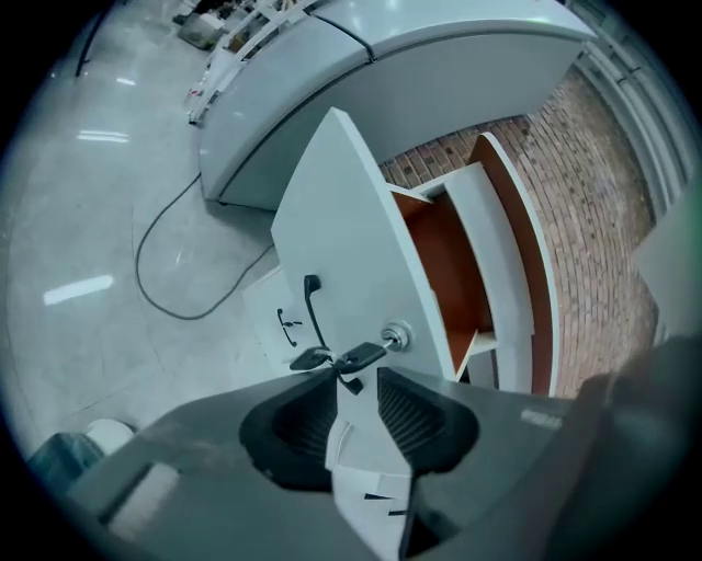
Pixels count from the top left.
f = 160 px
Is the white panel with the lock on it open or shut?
It is open, showing the brown interior behind it.

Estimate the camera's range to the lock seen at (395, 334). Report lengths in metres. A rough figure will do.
0.10 m

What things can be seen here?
Gripper fingers, white cabinet, lock, keys, black handles, cable, pale floor, brick-patterned surface

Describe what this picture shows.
A fisheye view from a gripper shows its dark ribbed fingers in front of a white cabinet with a key in its lock, with a pale floor, a dark cable and a brick-patterned surface around it.

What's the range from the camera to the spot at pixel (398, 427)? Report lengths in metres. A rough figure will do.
0.07 m

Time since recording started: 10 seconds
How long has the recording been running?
It has been running for 10 seconds.

